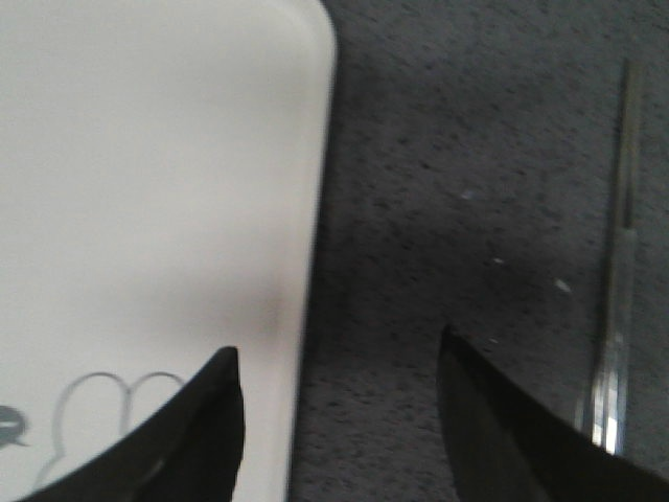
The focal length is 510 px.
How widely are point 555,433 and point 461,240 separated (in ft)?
0.470

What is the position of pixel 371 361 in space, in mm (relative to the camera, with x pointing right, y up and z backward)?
(16, -50, -209)

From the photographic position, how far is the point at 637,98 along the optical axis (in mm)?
226

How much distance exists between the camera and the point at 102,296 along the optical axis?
196mm

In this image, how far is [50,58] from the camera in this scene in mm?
196

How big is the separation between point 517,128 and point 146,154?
0.152 meters

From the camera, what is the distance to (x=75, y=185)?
0.642 ft

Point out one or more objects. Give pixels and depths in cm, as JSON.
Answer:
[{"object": "flat metal chopsticks", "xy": [620, 260], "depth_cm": 22.3}]

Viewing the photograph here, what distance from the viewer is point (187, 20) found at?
20.2 cm

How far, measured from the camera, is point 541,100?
0.725ft

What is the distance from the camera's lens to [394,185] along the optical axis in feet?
0.696

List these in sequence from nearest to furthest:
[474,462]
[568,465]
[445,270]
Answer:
1. [568,465]
2. [474,462]
3. [445,270]

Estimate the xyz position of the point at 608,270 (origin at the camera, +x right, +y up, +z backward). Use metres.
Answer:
(0.119, -0.013, -0.222)

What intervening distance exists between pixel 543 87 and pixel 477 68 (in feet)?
0.098

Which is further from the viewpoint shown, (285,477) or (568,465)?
(285,477)

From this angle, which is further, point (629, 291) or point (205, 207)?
point (629, 291)

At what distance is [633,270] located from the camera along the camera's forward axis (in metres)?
0.224

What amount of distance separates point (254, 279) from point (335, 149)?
62 millimetres
